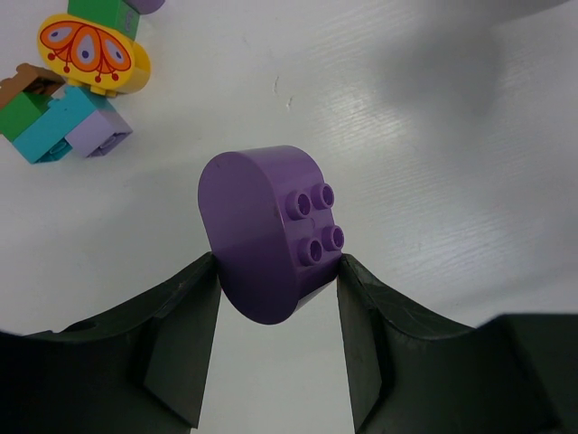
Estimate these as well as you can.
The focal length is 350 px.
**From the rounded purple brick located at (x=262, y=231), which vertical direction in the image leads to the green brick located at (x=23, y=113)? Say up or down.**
up

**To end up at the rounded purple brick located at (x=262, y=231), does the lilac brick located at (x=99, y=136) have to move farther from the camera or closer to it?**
closer

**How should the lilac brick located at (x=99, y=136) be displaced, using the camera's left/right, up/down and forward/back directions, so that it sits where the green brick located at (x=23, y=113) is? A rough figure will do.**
left by 5 cm, up by 1 cm, back by 1 cm

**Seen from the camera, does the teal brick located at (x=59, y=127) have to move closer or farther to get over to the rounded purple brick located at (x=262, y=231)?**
closer

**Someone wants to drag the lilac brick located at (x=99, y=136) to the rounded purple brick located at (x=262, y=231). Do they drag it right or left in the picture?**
right

